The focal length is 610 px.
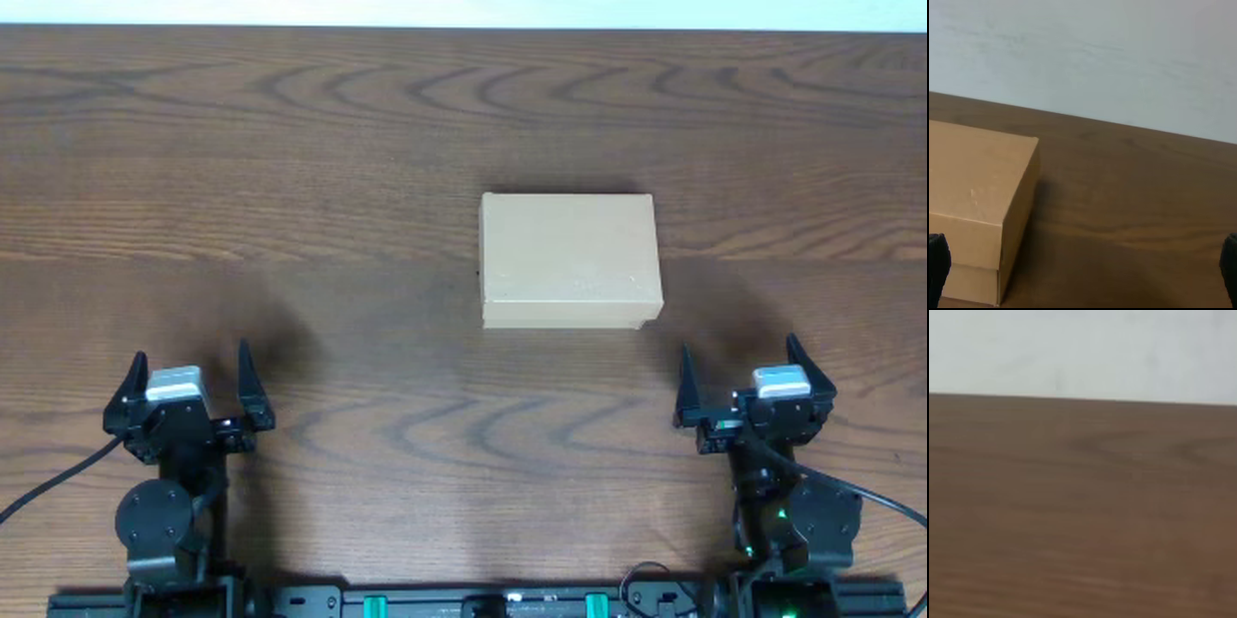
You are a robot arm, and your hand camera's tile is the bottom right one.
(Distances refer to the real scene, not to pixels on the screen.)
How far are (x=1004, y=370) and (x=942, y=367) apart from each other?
0.212ft

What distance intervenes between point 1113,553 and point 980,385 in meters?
0.30

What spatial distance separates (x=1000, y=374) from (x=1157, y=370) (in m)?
0.16

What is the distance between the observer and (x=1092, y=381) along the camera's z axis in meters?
0.62

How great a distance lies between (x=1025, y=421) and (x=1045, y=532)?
0.18 meters

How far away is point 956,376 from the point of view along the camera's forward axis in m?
0.62

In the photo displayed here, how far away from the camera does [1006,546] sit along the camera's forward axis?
1.324 ft

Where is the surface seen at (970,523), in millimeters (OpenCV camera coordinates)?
(-80, 42, 424)

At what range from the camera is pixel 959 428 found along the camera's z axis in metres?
0.56

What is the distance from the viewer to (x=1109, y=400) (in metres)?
0.62

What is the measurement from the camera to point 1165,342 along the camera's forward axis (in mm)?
604

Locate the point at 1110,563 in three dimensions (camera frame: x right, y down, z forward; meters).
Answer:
(0.017, 0.064, 0.394)

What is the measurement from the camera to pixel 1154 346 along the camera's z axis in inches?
23.88

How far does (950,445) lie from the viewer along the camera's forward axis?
1.727ft

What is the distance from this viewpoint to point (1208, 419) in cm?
59.0

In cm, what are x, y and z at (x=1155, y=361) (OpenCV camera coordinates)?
(6.8, -10.0, 61.4)

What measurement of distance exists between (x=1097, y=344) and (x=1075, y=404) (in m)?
0.06

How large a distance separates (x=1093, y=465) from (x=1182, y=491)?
0.07m
